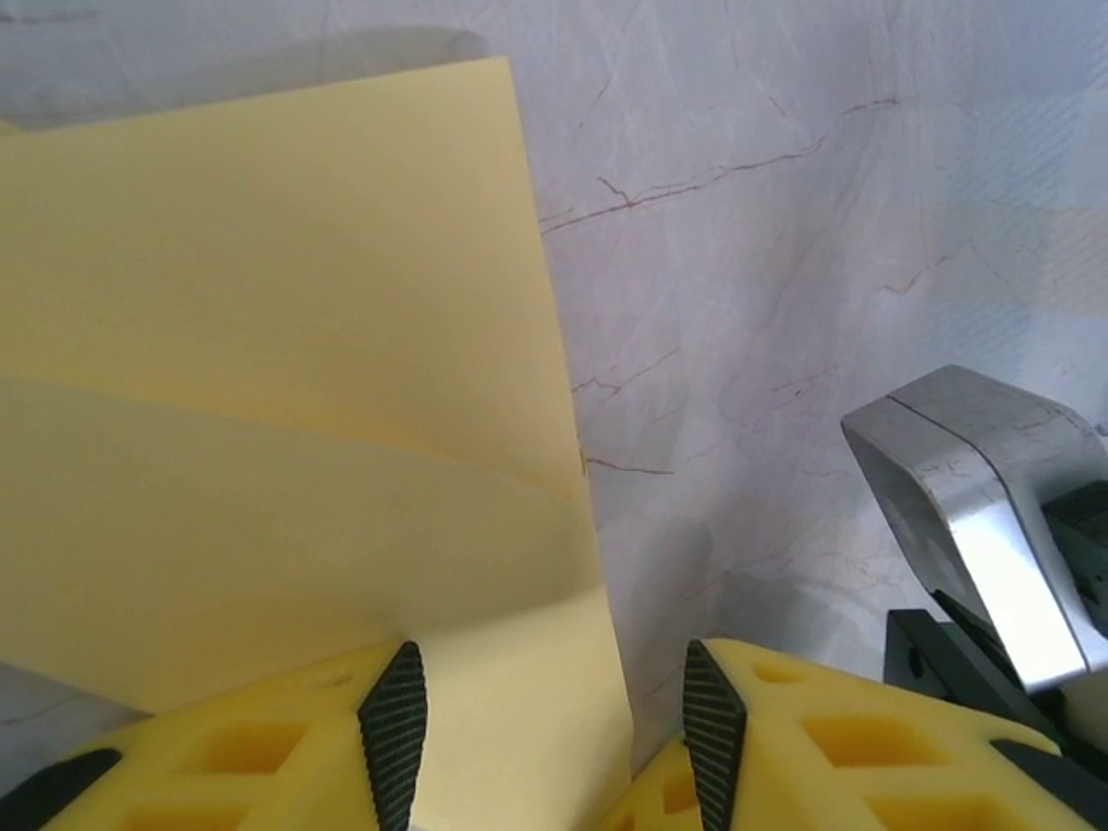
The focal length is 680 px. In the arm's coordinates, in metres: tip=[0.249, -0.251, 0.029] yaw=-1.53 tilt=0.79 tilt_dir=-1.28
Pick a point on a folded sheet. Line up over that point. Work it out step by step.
Folded sheet: pixel (279, 347)
Spot straight below the gripper: (486, 635)
Gap right in the image ≈ -0.026 m
Gap up in the image ≈ 0.047 m
Image right, in the arm's axes = (cos(yaw), sin(yaw)) = (cos(-1.53), sin(-1.53)) = (0.041, -0.999)
Image up, in the arm's axes = (-sin(yaw), cos(yaw)) = (0.999, 0.041)
Move = gap right × image right + gap up × image up = -0.026 × (0.041, -0.999) + 0.047 × (0.999, 0.041) = (0.046, 0.028) m
Target = tip + move = (0.249, -0.251) + (0.046, 0.028) = (0.295, -0.223) m
Length of the move = √(0.046² + 0.028²) = 0.054 m
Already lined up (within 0.02 m)? 0.054 ≥ 0.02, so no
